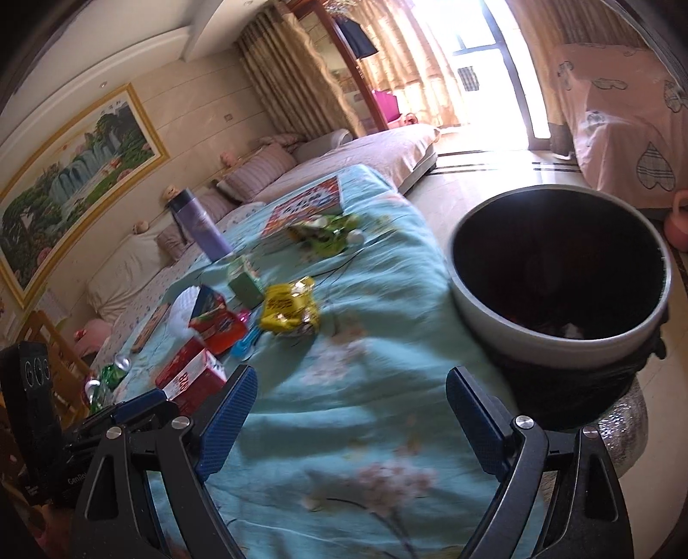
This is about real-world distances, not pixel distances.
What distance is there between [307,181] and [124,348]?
136.2cm

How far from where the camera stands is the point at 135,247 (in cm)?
165.5

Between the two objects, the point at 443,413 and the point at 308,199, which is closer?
the point at 443,413

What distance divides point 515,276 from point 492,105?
10.919ft

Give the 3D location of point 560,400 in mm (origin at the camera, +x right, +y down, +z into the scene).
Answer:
(141, 71, 125)

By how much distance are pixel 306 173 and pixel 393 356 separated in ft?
6.058

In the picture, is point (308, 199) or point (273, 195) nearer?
point (308, 199)

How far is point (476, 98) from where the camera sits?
2.286 metres

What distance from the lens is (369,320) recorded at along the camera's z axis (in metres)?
0.220

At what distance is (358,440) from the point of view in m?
0.148

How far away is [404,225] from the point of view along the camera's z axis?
1.012ft

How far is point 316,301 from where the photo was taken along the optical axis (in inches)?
11.20

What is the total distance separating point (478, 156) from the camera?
1774mm

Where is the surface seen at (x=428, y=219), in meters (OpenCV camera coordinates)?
(0.421, -0.406, 1.331)

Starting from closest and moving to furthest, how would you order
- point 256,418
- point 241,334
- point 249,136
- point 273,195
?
point 256,418 < point 241,334 < point 273,195 < point 249,136

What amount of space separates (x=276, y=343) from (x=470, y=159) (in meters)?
2.183

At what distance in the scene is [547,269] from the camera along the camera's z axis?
9.72 inches
